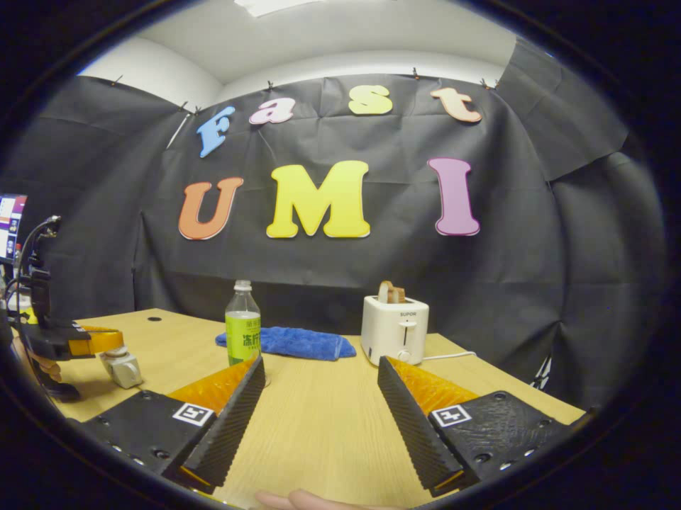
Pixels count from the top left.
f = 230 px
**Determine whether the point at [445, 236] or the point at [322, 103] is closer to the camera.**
Should be the point at [445, 236].

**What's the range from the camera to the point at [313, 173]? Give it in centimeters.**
Estimated at 79.7 centimetres.

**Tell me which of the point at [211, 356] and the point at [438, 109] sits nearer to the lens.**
The point at [211, 356], I think.

